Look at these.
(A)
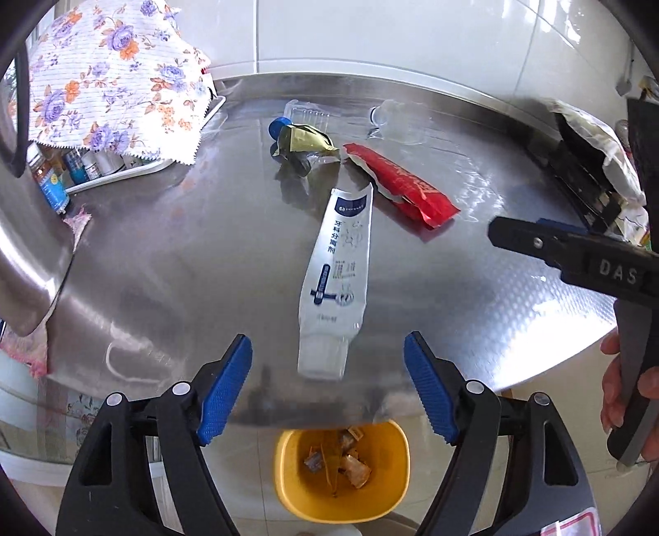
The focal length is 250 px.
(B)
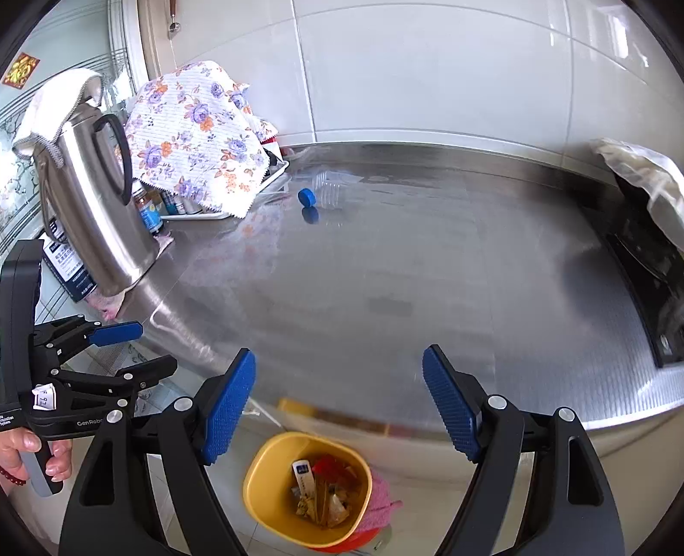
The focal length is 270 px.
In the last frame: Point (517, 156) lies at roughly 436 mm from the camera.
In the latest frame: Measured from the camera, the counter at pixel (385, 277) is 287 mm away.
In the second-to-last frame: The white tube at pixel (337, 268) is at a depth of 172 mm.
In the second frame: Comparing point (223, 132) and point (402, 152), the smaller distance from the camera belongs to point (223, 132).
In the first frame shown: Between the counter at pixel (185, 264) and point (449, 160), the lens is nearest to the counter at pixel (185, 264).
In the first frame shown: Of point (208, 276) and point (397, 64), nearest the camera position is point (208, 276).
